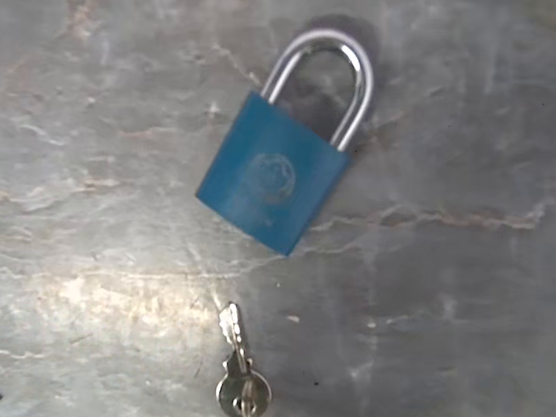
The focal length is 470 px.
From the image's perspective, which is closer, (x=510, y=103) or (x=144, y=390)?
(x=510, y=103)

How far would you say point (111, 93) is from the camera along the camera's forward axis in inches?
4.34

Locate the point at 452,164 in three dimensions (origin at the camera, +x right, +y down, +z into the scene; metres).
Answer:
(0.037, -0.008, 0.107)

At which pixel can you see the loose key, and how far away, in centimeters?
(242, 389), 12.0 centimeters

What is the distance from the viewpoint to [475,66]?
103 mm

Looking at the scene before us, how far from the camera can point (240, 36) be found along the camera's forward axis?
0.347 ft

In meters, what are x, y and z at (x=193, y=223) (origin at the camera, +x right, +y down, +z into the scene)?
(-0.021, 0.004, 0.114)

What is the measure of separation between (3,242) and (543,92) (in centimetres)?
13.0

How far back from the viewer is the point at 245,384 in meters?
0.120

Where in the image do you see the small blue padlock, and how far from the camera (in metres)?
(270,174), 0.099 metres

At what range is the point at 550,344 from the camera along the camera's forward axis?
11.2cm

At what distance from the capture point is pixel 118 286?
119mm

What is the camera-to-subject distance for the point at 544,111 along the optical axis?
0.103 metres

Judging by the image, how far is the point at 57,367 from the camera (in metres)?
0.125

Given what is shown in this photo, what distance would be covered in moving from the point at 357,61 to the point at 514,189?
4.3 centimetres

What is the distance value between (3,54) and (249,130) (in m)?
0.062

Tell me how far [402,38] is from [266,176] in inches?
1.51
